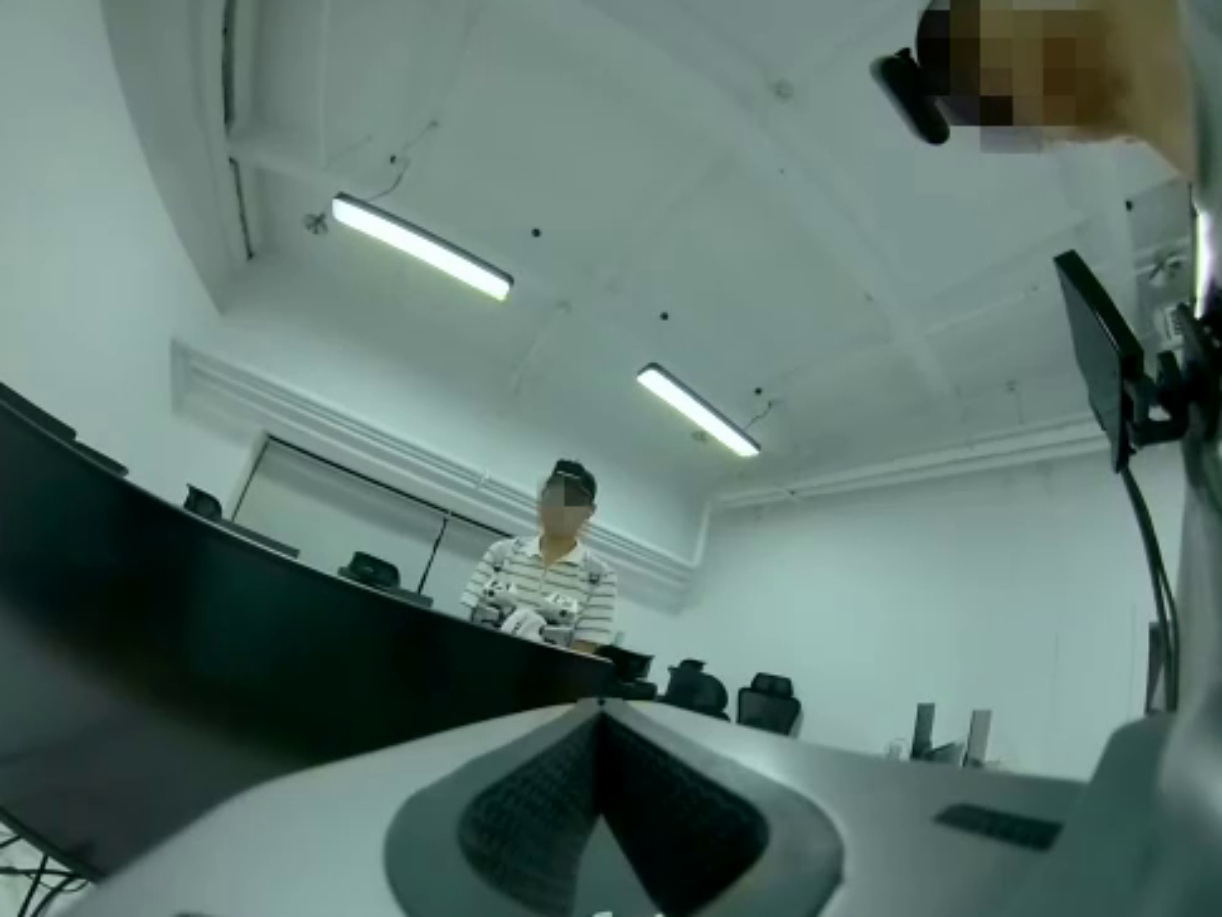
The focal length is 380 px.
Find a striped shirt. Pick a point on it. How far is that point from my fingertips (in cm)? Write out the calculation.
Where the fingertips would meet: at (620, 688), depth ≈ 11.0 cm
Striped shirt: at (578, 575), depth ≈ 123.1 cm
Forward = object depth − fingertip depth = 123.1 − 11.0 = 112.1 cm
Right of the fingertips ≈ -5.9 cm
Down from the fingertips ≈ 15.1 cm
Distance = √(forward² + right² + down²) = √(112.1² + (-5.9)² + 15.1²) = 113.3 cm
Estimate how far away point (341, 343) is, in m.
2.855
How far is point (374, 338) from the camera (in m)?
2.989
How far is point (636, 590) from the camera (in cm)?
407.7
